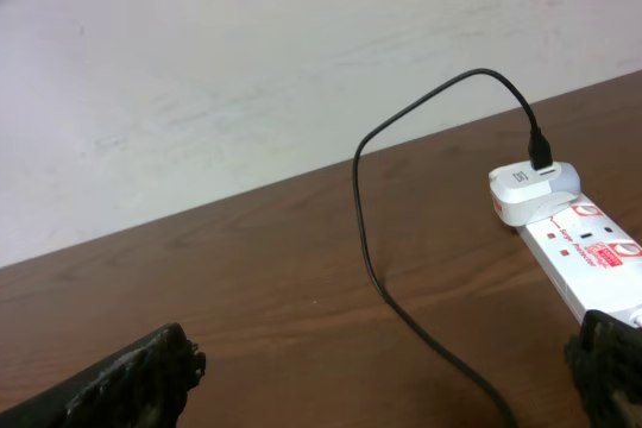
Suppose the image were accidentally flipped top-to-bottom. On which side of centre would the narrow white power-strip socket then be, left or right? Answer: Right
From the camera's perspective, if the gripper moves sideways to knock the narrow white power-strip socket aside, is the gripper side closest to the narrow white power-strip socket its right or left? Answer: Right
